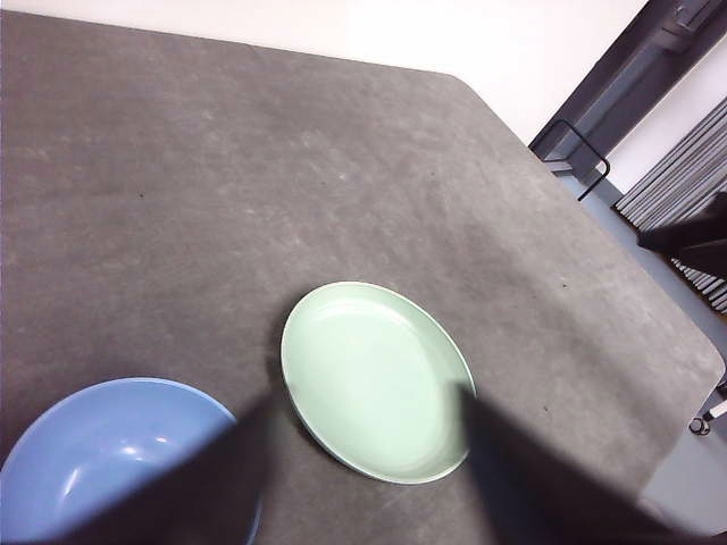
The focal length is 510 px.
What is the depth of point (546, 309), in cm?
71.5
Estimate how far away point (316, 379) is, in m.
0.45
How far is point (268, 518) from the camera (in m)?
0.36
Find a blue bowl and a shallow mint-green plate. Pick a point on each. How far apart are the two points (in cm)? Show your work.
Blue bowl: pixel (117, 434), depth ≈ 32.9 cm
Shallow mint-green plate: pixel (372, 369), depth ≈ 48.3 cm
Difference across the image ≈ 16.2 cm
Depth difference = 48.3 − 32.9 = 15.4 cm
Total distance = √(difference across the image² + depth difference²) = √(16.2² + 15.4²) = 22.4 cm
